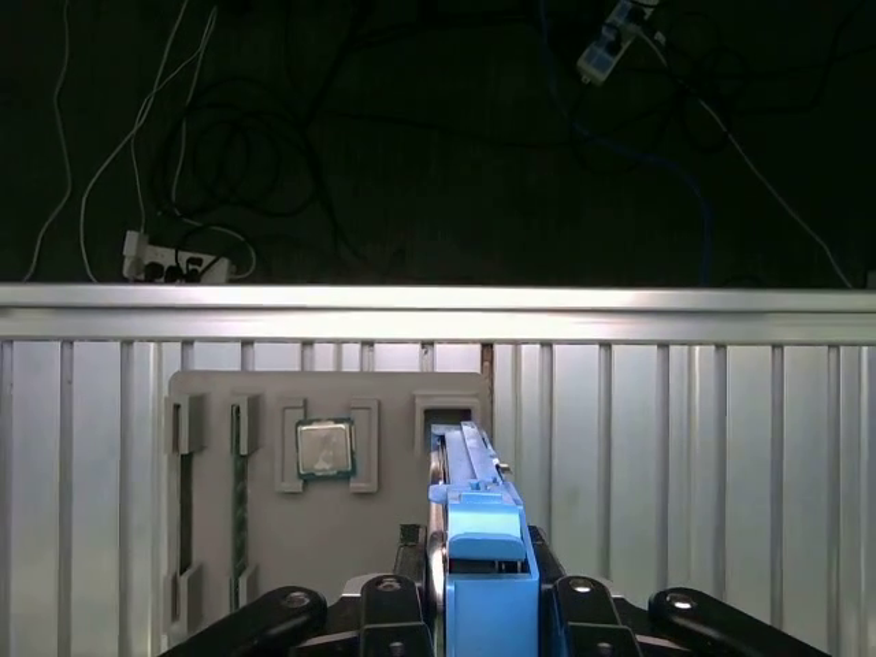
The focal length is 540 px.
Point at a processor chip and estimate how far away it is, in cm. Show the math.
Location: (326, 449)
Opposite edges: (323, 419), (326, 477)
Size in pixels = sqrt((326 - 323)^2 + (477 - 419)^2) = 58 px
True size ≈ 3.6 cm
Distance = focal length * true size / size in pixels = 540 * 3.6 / 58 = 33.5 cm
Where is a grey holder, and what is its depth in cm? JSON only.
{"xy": [275, 549], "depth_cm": 35.0}
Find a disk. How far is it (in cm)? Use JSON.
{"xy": [472, 526], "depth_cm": 12.8}
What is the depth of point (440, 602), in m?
0.122
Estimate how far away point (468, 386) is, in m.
0.353
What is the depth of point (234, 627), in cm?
9.6
